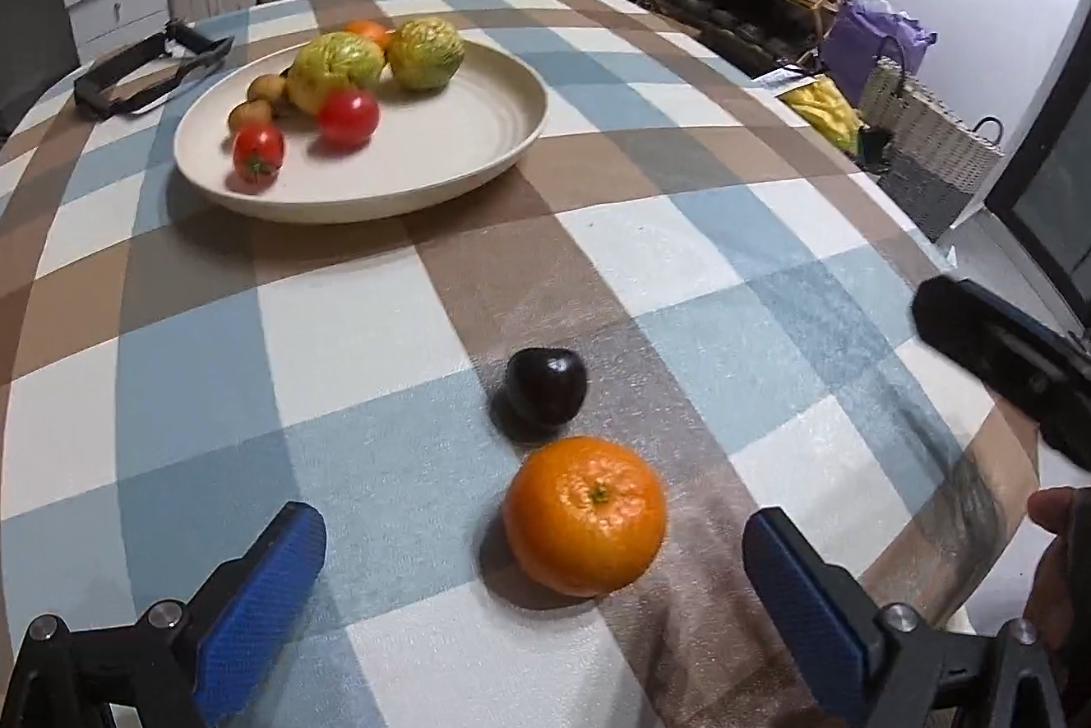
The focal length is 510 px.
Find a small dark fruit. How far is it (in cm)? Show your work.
Location: (544, 377)
Edges: (504, 386), (586, 389)
Span in pixels = √((586 − 504)² + (389 − 386)²) = 82 px
Real span ≈ 2.4 cm
Depth = focal length × real span ÷ span in pixels = 510 × 2.4 ÷ 82 = 14.9 cm
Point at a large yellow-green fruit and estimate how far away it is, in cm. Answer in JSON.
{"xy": [425, 51], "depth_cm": 24.0}
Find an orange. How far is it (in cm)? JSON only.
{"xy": [585, 504], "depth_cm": 11.3}
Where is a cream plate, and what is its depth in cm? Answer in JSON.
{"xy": [434, 147], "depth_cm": 23.7}
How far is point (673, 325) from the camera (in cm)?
19.3
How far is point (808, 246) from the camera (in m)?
0.245
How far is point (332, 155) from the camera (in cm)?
22.5
